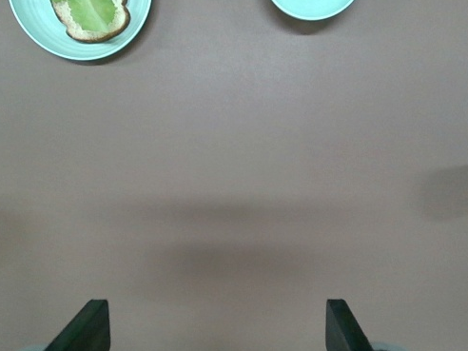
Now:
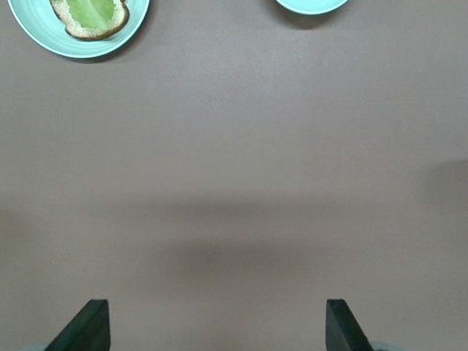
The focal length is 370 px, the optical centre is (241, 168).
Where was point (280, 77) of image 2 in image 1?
[279, 82]
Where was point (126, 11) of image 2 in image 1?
[127, 15]
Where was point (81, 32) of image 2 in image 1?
[82, 35]
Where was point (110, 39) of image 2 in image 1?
[111, 42]
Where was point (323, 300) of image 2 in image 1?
[322, 301]
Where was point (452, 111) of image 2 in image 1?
[450, 118]
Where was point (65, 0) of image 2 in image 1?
[66, 2]
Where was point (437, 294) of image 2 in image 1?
[433, 300]
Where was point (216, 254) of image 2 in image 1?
[213, 257]
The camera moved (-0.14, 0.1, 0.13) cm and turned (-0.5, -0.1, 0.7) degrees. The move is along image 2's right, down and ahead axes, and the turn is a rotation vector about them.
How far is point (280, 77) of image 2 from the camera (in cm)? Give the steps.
Match in image 1: (279, 82)
Lens distortion: small
With the camera's turn undone = (279, 82) rotated by (0.5, 0.1, -0.7) degrees = (279, 78)
Shift in x = 279 − 280 = -1 px, too small to triangulate
Depth by eye ≈ 53.1 cm
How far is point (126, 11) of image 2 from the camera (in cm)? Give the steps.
Match in image 1: (127, 15)
Lens distortion: small
With the camera's turn undone = (127, 15) rotated by (0.5, 0.1, -0.7) degrees = (125, 13)
Shift in y = 13 − 11 = 2 px, too small to triangulate
Depth by eye ≈ 50.7 cm
